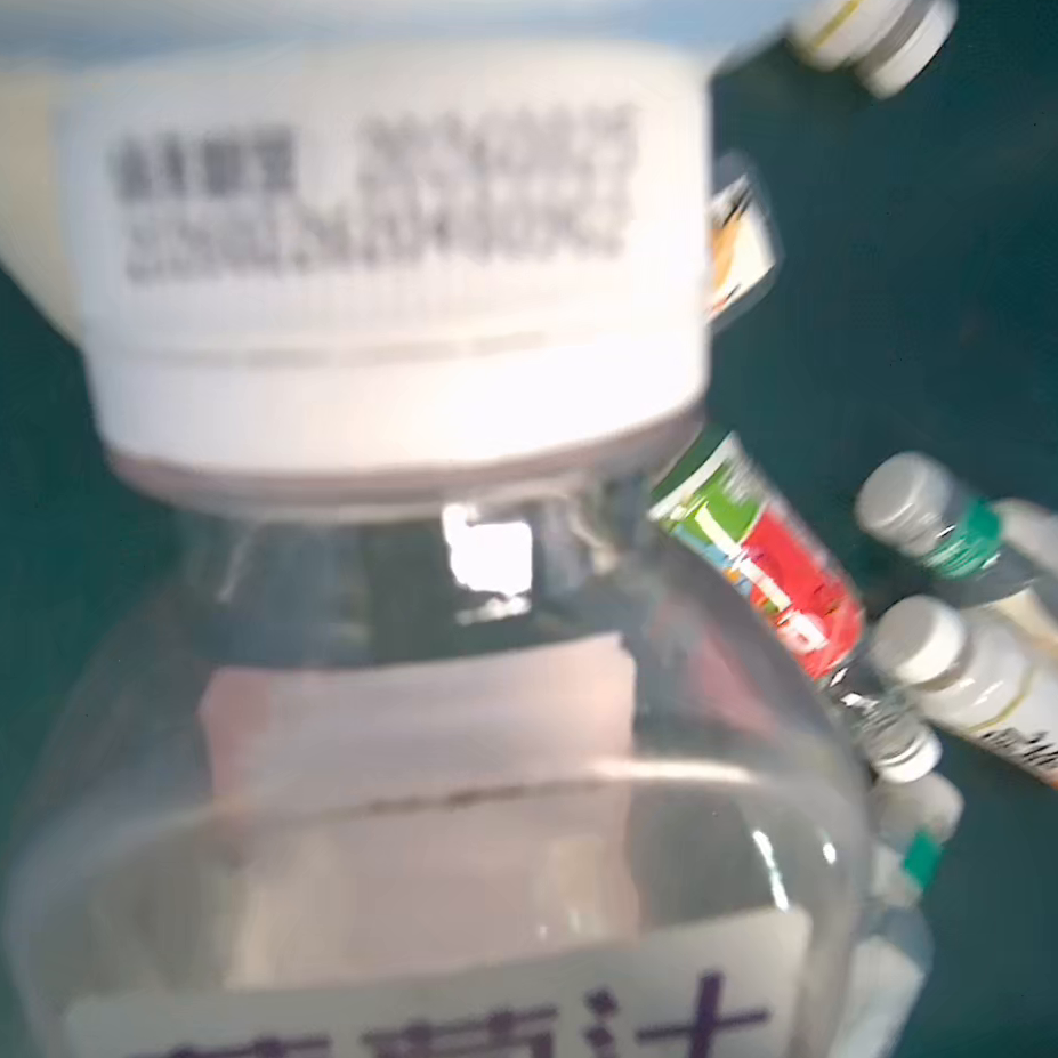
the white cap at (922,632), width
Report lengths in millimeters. 46 millimeters
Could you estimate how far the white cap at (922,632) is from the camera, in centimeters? 38.9 centimeters
